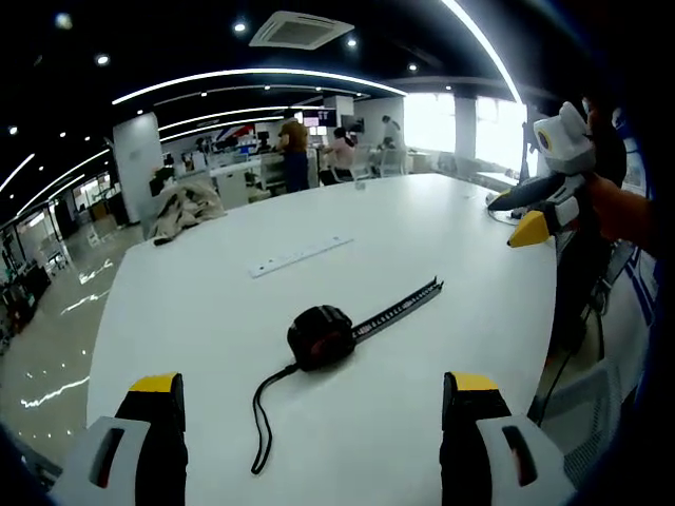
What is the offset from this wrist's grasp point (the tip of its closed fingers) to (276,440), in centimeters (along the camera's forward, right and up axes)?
(9.1, -5.6, -14.9)

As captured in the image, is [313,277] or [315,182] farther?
[315,182]

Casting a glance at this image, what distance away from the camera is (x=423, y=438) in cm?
19.1

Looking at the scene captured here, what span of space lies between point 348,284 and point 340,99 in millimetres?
7457

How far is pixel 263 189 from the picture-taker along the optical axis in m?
3.173

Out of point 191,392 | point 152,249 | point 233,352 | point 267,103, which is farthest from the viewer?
point 267,103

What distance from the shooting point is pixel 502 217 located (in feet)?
2.643

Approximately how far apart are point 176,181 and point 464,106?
5.971 meters

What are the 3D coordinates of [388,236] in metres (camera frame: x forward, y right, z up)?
(0.634, 0.200, 0.093)

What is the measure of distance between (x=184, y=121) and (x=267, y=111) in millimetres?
2684

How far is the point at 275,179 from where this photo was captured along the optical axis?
3242mm

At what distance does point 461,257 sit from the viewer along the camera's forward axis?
0.518 metres

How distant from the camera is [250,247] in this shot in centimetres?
62.1

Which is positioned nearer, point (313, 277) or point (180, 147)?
point (313, 277)

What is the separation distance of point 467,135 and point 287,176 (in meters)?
4.306

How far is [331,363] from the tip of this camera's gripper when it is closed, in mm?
204

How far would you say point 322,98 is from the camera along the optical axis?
19.390ft

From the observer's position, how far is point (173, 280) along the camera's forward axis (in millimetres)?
502

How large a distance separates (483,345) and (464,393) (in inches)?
12.61

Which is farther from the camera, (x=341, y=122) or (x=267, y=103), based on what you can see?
(x=267, y=103)

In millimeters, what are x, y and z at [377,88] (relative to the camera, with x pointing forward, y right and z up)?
(4550, 1566, 5001)

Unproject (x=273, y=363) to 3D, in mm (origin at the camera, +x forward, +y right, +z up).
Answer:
(306, -70, -141)

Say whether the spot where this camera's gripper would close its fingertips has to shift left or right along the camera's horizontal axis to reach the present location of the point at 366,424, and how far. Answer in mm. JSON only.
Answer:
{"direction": "right", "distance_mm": 52}

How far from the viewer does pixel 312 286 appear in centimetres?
45.6

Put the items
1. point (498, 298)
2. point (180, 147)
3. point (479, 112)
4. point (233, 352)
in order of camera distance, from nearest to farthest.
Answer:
point (233, 352) → point (498, 298) → point (479, 112) → point (180, 147)

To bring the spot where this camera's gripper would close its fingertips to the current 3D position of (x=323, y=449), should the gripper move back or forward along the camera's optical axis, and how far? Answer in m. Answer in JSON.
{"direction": "forward", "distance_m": 0.080}

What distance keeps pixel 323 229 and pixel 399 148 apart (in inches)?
148.35
